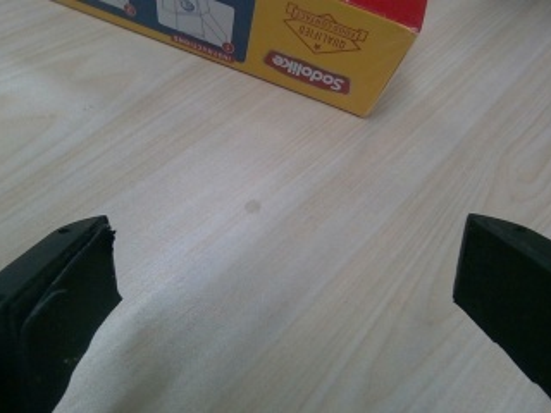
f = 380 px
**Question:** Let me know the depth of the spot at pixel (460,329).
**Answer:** approximately 152 mm

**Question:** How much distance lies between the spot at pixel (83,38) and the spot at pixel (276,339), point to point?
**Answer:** approximately 164 mm

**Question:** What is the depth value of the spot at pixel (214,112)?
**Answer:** approximately 171 mm

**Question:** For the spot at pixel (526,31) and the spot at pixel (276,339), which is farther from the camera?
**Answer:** the spot at pixel (526,31)

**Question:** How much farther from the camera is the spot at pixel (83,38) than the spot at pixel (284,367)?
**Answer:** approximately 42 mm

